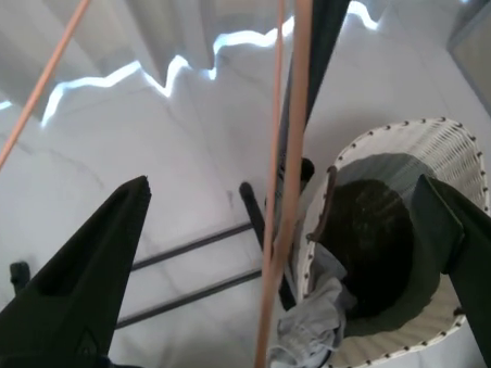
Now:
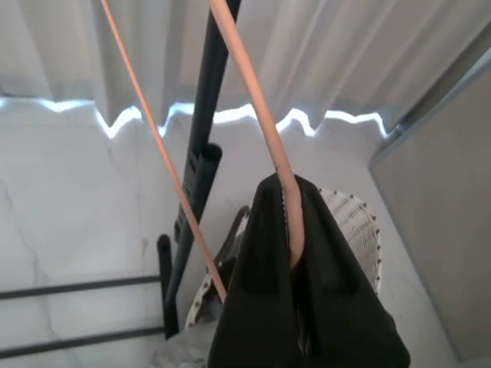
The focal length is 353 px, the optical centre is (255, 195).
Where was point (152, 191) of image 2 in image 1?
[222, 141]
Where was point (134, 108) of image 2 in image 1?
[178, 56]
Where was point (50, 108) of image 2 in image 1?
[101, 84]
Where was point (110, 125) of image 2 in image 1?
[163, 83]
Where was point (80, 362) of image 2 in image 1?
[207, 309]
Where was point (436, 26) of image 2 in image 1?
out of view
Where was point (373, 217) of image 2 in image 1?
[471, 138]
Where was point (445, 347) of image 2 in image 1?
out of view
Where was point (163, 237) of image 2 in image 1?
[244, 184]
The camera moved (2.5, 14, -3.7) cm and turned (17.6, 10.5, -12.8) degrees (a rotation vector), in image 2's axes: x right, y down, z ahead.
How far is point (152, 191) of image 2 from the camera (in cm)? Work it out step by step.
Same point in image 1: (222, 141)
Lens distortion: small
With the camera's turn undone = (222, 141) rotated by (-17.6, -10.5, 12.8) degrees = (156, 236)
Disparity in y = 236 − 191 = 45 px
Pixels from centre = 236 − 195 = 41 px
Depth = (focal length × move down − pixels from centre × move ahead) ÷ disparity = (353 × 14 − 41 × (-3.7)) ÷ 45 = (4942 − (-151.7)) ÷ 45 = 5093.7 ÷ 45 = 113.2 cm
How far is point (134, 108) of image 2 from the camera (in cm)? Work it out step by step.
Same point in image 1: (178, 56)
Lens distortion: small
With the camera's turn undone = (178, 56) rotated by (-17.6, -10.5, 12.8) degrees = (136, 147)
Disparity in y = 147 − 108 = 39 px
Pixels from centre = 147 − 195 = -48 px
Depth = (focal length × move down − pixels from centre × move ahead) ÷ disparity = (353 × 14 − (-48) × (-3.7)) ÷ 39 = (4942 − 177.6) ÷ 39 = 4764.4 ÷ 39 = 122.2 cm
